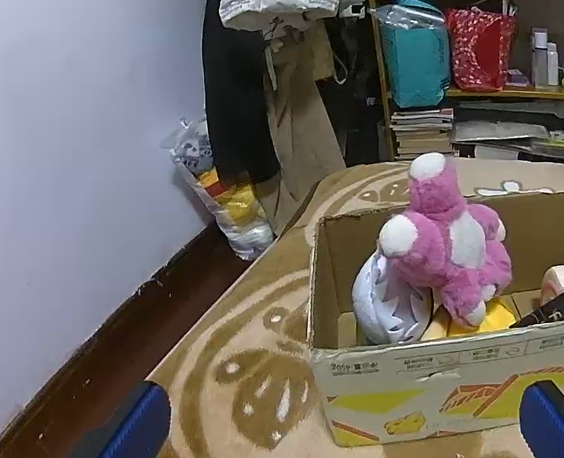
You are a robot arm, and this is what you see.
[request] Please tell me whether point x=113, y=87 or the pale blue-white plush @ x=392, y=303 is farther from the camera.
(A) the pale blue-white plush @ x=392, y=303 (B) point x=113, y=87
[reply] B
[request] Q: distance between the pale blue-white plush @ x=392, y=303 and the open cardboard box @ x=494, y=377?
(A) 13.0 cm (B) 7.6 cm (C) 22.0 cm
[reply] B
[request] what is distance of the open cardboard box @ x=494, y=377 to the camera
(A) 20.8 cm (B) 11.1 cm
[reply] A
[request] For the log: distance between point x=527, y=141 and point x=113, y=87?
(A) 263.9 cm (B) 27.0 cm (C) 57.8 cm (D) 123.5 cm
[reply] D
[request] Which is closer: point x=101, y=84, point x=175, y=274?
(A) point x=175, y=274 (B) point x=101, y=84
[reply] B
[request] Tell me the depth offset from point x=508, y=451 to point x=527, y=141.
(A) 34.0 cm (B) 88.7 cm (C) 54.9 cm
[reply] B
